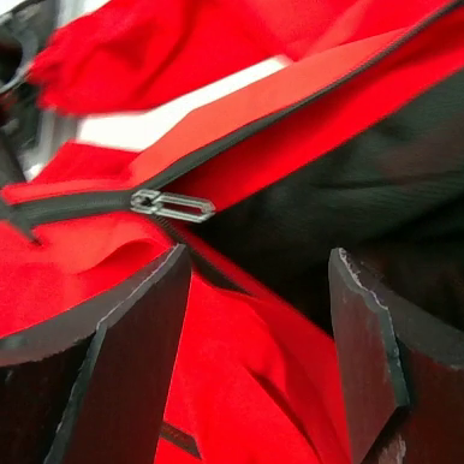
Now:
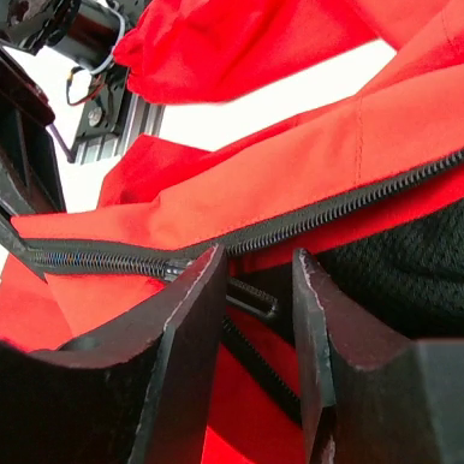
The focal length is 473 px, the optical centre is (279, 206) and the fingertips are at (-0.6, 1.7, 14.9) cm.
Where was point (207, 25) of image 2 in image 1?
[126, 48]
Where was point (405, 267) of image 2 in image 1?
[322, 184]
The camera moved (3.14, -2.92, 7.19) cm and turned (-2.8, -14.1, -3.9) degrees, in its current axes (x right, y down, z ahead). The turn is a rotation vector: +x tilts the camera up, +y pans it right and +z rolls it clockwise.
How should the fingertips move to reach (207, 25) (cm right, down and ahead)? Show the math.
In image 1: (126, 48)
Lens distortion: small
Without the rotation = (126, 48) rotated by (2.8, 14.1, 3.9) degrees = (257, 24)
Parallax in x = 257 − 207 = 50 px
Pixels from centre = 257 − 279 = -22 px
Depth = (focal length × move right − pixels from centre × move ahead) / parallax = (473 × 3.14 − (-22) × 7.19) / 50 = (1485.22 − (-158.18)) / 50 = 1643.4 / 50 = 32.9 cm
Right of the camera = (x − centre x) × depth / focal length = (207 − 279) × 32.9 / 473 = -5.0 cm
Down from the camera = (y − centre y) × depth / focal length = (25 − 206) × 32.9 / 473 = -12.6 cm
From the fingertips = (right, down, depth) − fingertips = (-5.0, -12.6, 32.9) − (-0.6, 1.7, 14.9) = (-4.4, -14.3, 18.0) cm
If I closed now, would that point be between the fingertips? no
